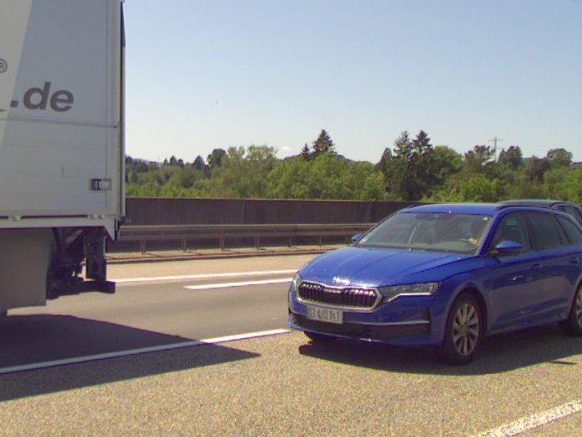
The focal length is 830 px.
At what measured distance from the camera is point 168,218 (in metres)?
21.1

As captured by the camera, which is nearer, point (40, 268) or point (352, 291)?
point (352, 291)

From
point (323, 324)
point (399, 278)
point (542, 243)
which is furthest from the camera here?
point (542, 243)

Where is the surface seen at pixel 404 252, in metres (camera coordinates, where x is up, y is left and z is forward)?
(-0.31, -1.07, 8.43)

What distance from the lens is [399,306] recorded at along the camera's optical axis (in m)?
7.69

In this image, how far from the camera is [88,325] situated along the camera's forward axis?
9.17m

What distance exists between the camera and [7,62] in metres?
7.56

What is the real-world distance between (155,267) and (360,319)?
1008 cm

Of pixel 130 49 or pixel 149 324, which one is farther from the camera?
pixel 149 324

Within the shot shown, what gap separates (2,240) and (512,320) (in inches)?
206

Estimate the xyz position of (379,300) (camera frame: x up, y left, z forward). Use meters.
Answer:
(-0.71, -0.77, 7.67)

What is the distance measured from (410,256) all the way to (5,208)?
12.8ft

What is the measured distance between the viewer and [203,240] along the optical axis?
870 inches

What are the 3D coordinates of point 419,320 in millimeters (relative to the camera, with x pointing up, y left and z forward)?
(-871, -1114, 7693)

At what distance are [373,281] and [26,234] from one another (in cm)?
364

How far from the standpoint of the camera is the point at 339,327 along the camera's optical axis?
8191mm

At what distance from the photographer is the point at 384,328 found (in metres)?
7.71

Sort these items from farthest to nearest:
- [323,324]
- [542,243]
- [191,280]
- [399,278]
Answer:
[191,280], [542,243], [323,324], [399,278]

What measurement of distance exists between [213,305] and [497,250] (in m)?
4.24

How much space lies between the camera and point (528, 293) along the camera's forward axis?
887cm

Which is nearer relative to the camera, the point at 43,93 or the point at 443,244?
the point at 43,93

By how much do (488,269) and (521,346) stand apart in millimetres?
1182

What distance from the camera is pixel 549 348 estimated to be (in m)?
9.00
